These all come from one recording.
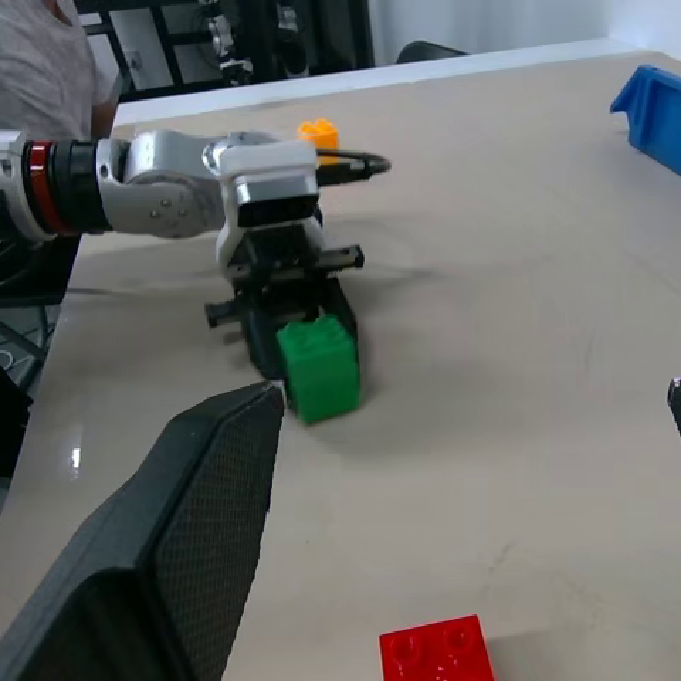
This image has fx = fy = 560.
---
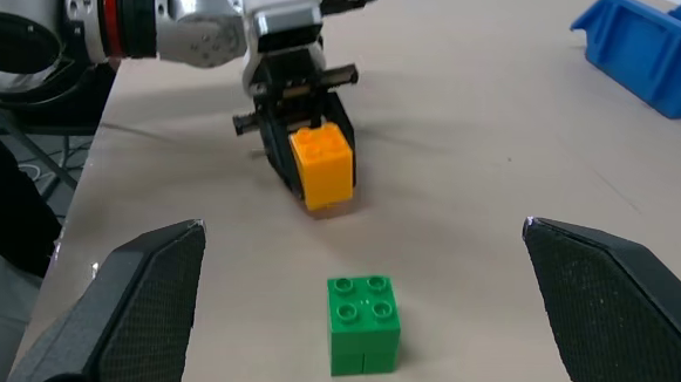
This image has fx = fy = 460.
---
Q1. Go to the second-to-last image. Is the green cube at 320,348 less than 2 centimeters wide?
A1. No.

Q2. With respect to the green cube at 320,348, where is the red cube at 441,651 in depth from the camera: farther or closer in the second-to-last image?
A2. Closer.

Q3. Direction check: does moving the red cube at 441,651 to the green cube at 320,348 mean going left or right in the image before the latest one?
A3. Left.

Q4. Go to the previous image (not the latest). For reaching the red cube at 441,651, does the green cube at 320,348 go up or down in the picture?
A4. Down.

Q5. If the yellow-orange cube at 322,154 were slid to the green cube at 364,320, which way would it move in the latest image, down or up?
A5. Down.

